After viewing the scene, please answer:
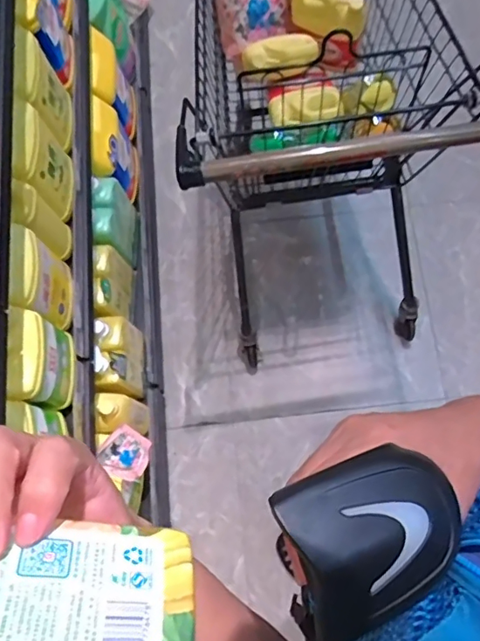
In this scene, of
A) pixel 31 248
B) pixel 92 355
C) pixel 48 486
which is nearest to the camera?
pixel 48 486

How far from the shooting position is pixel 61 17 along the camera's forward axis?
1.14 meters

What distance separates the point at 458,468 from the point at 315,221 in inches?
50.34

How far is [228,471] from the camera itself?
1344 mm

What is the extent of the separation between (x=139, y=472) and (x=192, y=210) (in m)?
0.82

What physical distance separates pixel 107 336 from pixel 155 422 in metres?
0.28

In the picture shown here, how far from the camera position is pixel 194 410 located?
4.499 feet

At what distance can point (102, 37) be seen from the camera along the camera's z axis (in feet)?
4.41

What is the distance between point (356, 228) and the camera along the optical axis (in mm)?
1475

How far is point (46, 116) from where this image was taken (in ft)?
3.29

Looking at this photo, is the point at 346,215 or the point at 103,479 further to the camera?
the point at 346,215

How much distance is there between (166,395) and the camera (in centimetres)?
141.0

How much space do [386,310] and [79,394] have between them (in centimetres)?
84.7

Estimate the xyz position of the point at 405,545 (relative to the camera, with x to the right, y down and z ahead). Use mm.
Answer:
(73, 99, 213)

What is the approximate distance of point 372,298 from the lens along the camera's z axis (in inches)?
56.61

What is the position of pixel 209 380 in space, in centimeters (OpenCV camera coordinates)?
(-7.8, 16.8, 140.6)

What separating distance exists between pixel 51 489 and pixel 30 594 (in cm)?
4.0

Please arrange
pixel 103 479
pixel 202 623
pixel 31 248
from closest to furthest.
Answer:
pixel 103 479, pixel 202 623, pixel 31 248

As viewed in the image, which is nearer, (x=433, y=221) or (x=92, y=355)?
(x=92, y=355)

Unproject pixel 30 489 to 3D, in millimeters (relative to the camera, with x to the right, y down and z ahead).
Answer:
(-87, 72, 219)

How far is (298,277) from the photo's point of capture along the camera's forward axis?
4.869 feet

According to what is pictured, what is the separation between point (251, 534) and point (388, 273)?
79.1cm

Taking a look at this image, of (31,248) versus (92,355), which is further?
(92,355)
